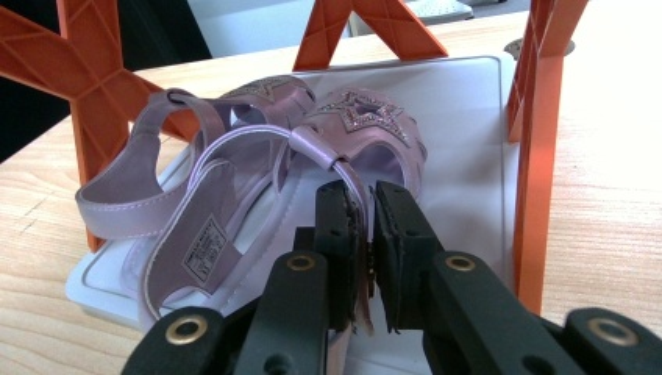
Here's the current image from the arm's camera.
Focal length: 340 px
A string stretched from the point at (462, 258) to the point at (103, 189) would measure 16.4 cm.
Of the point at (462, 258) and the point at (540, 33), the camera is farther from the point at (540, 33).
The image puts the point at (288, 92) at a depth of 21.2 cm.
